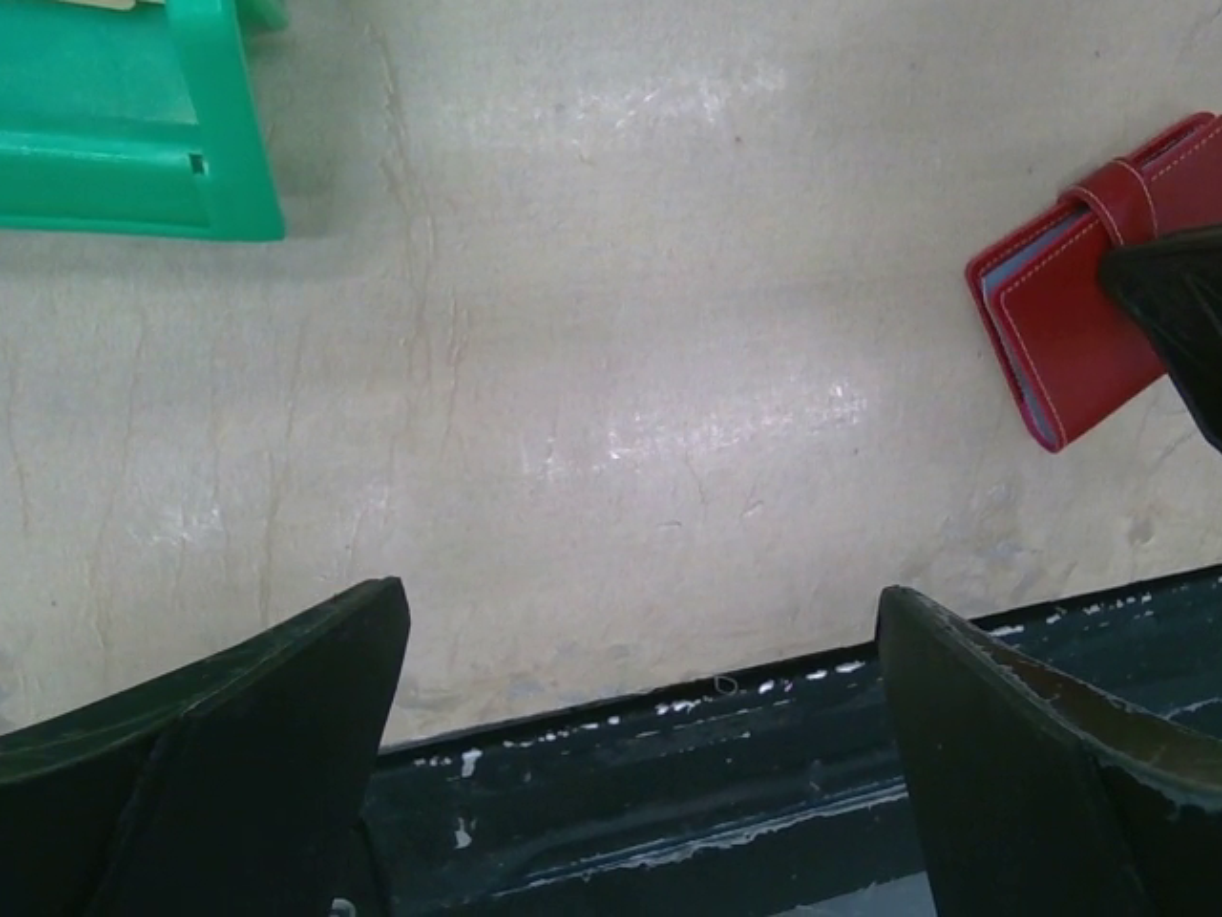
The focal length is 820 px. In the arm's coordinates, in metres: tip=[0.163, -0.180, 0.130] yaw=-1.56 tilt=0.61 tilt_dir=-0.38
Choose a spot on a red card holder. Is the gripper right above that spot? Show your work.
Red card holder: pixel (1077, 358)
Where the gripper would land: (554, 438)
Gap right in the picture ≈ 0.176 m
Gap up in the picture ≈ 0.024 m
Picture right, in the arm's axes = (cos(yaw), sin(yaw)) = (cos(-1.56), sin(-1.56)) = (0.011, -1.000)
Picture up, in the arm's axes = (-sin(yaw), cos(yaw)) = (1.000, 0.011)
Move = gap right × picture right + gap up × picture up = 0.176 × (0.011, -1.000) + 0.024 × (1.000, 0.011) = (0.026, -0.176) m
Target = tip + move = (0.163, -0.180) + (0.026, -0.176) = (0.189, -0.356) m
Length of the move = √(0.026² + (-0.176)²) = 0.178 m
Lined up (within 0.02 m)? 0.178 ≥ 0.02, so no
